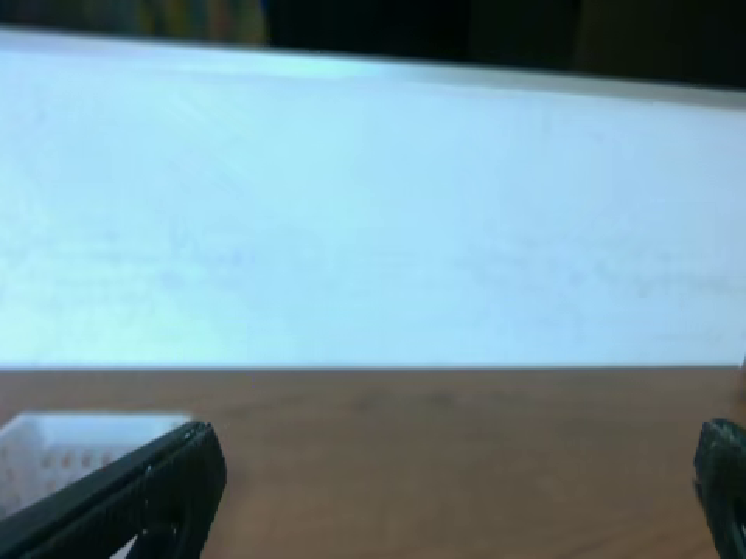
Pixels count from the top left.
Q1. From the wrist camera view, how far is the white basket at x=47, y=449 from the fingertips? Round it. Tell me briefly.
A1. 16 inches from the fingertips.

